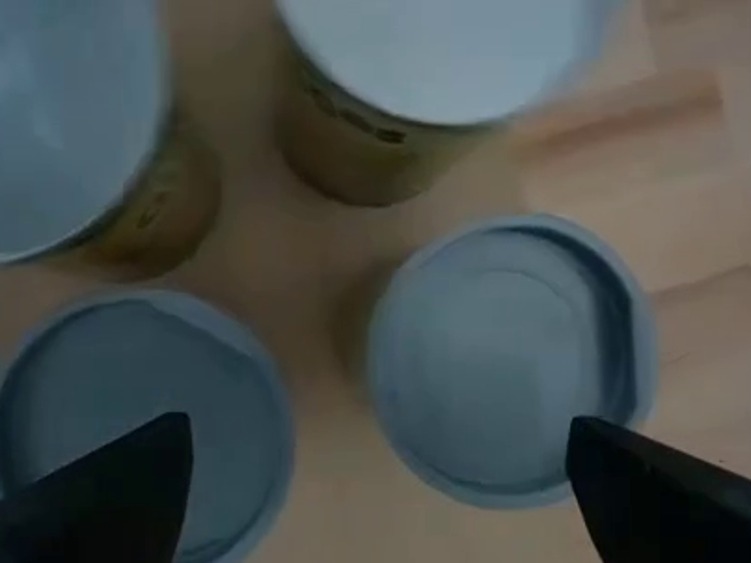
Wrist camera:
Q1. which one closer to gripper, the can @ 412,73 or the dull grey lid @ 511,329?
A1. the dull grey lid

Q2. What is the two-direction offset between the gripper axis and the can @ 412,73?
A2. 0.4 cm right, 6.4 cm up

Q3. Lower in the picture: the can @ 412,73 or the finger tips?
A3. the finger tips

